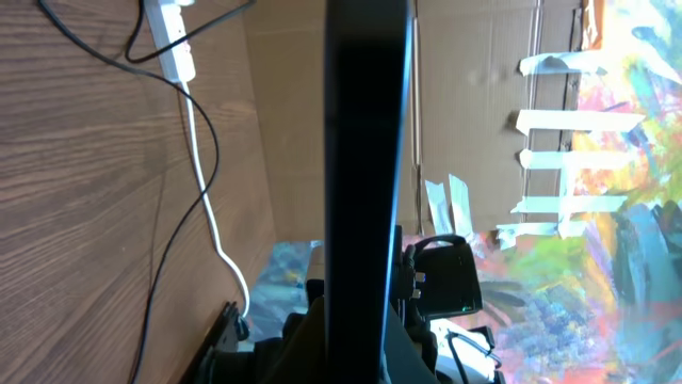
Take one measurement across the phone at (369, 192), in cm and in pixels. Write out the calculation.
True span ~ 1.0 cm
Opposite edges: (325, 192), (396, 192)
Span in pixels = 396 - 325 = 71 px
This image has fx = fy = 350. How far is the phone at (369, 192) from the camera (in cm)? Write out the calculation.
Distance = focal length * true span / span in pixels = 350 * 1.0 / 71 = 4.9 cm
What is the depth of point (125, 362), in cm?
38.9
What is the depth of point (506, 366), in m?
1.209
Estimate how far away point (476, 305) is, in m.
0.277
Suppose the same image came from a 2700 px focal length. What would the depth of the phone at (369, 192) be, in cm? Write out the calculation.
Distance = focal length * true span / span in pixels = 2700 * 1.0 / 71 = 38.0 cm
